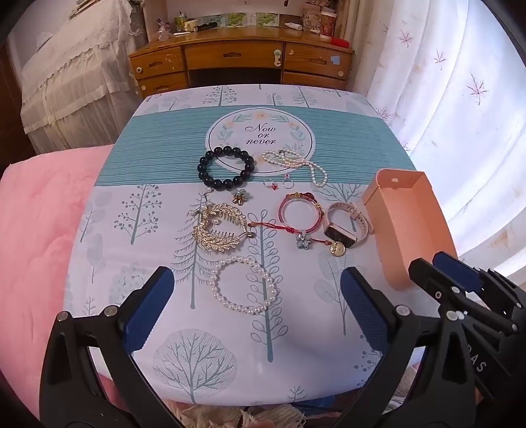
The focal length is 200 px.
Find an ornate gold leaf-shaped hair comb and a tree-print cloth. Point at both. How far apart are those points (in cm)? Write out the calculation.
Ornate gold leaf-shaped hair comb: at (210, 239), depth ≈ 25.3 cm
Tree-print cloth: at (205, 353), depth ≈ 17.9 cm
Difference in the image plane ≈ 12.3 cm
Depth difference = 25.3 - 17.9 = 7.4 cm
Distance = √(difference in the image plane² + depth difference²) = √(12.3² + 7.4²) = 14.4 cm
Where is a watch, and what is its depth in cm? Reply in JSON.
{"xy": [333, 230], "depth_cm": 24.3}
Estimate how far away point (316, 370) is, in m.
0.17
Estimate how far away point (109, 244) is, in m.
0.24
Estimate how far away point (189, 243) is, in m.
0.25
